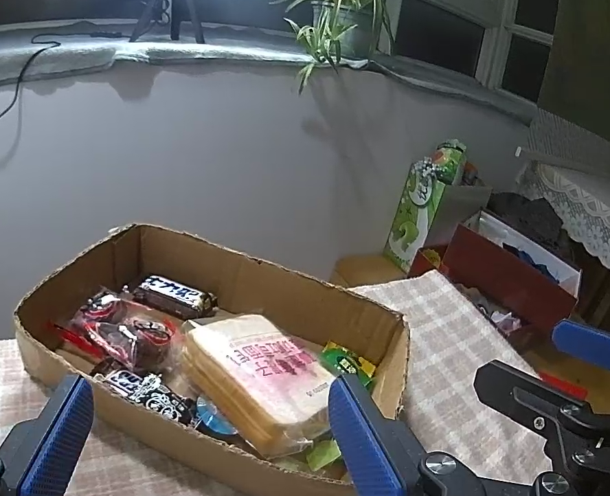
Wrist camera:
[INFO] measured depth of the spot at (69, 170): 588 millimetres
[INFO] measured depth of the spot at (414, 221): 956 millimetres
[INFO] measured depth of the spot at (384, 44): 1612 millimetres
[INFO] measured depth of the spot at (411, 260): 974 millimetres
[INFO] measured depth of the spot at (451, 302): 476 millimetres
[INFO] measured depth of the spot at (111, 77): 551 millimetres
